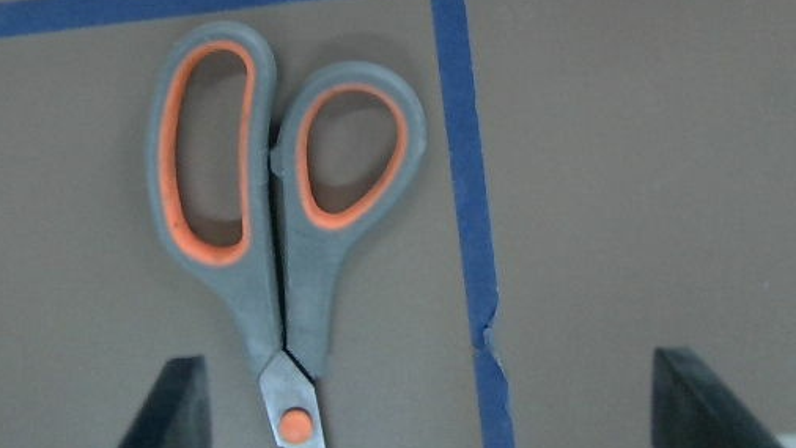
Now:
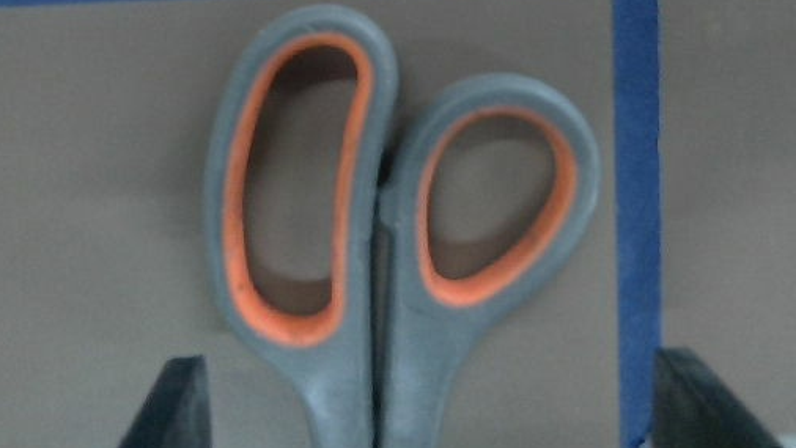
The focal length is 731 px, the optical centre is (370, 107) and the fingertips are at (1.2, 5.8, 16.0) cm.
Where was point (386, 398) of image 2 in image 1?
[287, 300]
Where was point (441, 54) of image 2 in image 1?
[308, 50]
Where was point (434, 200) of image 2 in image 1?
[313, 155]
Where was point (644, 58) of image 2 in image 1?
[458, 44]
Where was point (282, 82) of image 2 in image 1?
[196, 78]
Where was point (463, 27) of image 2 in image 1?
[321, 30]
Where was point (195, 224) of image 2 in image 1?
[141, 184]
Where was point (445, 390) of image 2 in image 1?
[329, 291]
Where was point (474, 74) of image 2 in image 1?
[330, 63]
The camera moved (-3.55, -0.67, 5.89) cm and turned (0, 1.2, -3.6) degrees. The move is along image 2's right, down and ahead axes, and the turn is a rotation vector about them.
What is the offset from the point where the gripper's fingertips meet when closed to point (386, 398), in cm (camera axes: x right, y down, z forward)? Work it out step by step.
Same point in image 1: (287, 300)
Lens distortion: small
Corrected for the turn = (287, 300) rotated by (0, -1.2, 3.6) degrees = (259, 294)
Parallax in x = 259 - 386 = -127 px
Pixels from centre = 259 - 370 = -111 px
Depth = (focal length * move right - pixels from centre * move ahead) / parallax = (731 * (-3.55) - (-111) * 5.89) / (-127) = (-2595.05 - (-653.79)) / (-127) = -1941.26 / (-127) = 15.3 cm
Right of the camera = (x - centre x) * depth / focal length = (386 - 370) * 15.3 / 731 = 0.3 cm
Down from the camera = (y - centre y) * depth / focal length = (398 - 107) * 15.3 / 731 = 6.1 cm
From the fingertips = (right, down, depth) - fingertips = (0.3, 6.1, 15.3) - (1.2, 5.8, 16.0) = (-0.9, 0.3, -0.7) cm
Between the fingers? yes
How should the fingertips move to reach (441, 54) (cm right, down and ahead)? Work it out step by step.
Same point in image 1: (308, 50)
Lens distortion: small
Corrected for the turn = (308, 50) rotated by (0, -1.2, 3.6) degrees = (296, 46)
Parallax in x = 296 - 441 = -145 px
Pixels from centre = 296 - 370 = -74 px
Depth = (focal length * move right - pixels from centre * move ahead) / parallax = (731 * (-3.55) - (-74) * 5.89) / (-145) = (-2595.05 - (-435.86)) / (-145) = -2159.19 / (-145) = 14.9 cm
Right of the camera = (x - centre x) * depth / focal length = (441 - 370) * 14.9 / 731 = 1.4 cm
Down from the camera = (y - centre y) * depth / focal length = (54 - 107) * 14.9 / 731 = -1.1 cm
From the fingertips = (right, down, depth) - fingertips = (1.4, -1.1, 14.9) - (1.2, 5.8, 16.0) = (0.2, -6.9, -1.1) cm
Between the fingers? no
